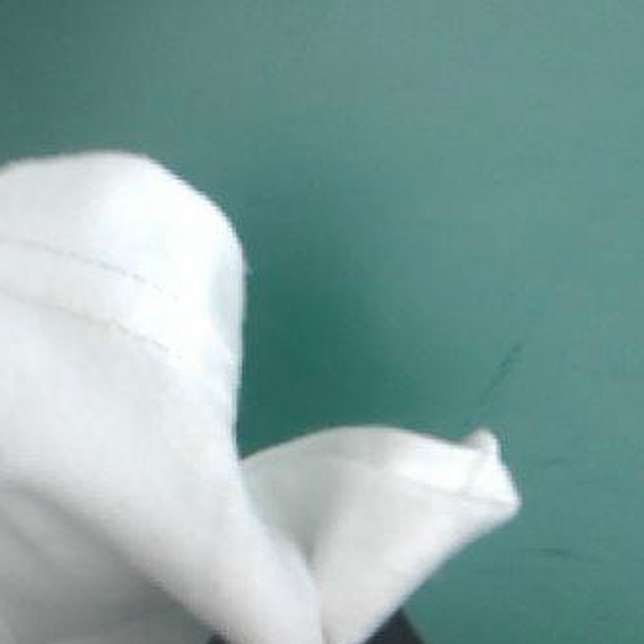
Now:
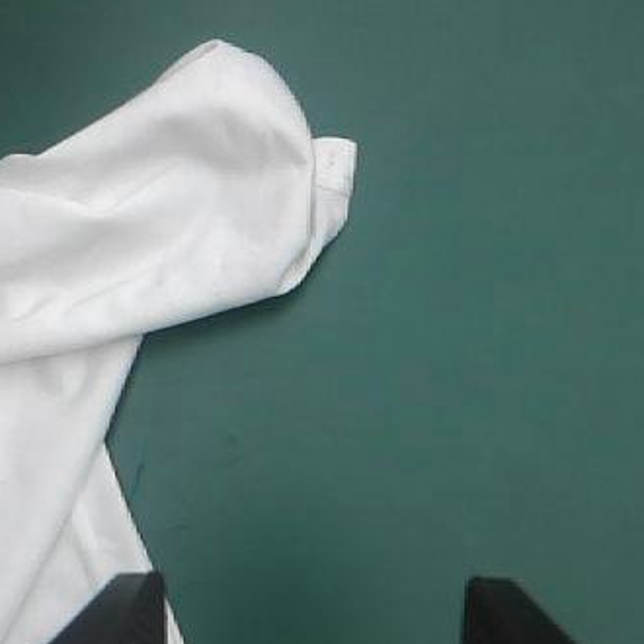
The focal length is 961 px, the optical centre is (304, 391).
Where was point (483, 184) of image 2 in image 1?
out of view
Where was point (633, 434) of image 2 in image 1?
out of view
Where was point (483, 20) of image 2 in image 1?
out of view
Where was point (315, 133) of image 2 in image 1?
out of view
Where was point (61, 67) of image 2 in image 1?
out of view
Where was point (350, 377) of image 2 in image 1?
out of view
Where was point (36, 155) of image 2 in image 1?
out of view
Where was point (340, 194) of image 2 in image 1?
out of view
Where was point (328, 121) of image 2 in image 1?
out of view
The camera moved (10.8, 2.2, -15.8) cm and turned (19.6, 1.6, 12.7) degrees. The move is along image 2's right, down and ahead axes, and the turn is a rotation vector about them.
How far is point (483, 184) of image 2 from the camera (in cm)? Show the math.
Match in image 1: out of view, so can't triangulate
Depth by eye ≈ 38.8 cm
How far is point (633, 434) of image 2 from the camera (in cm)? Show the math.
Match in image 1: out of view, so can't triangulate
Depth by eye ≈ 37.2 cm
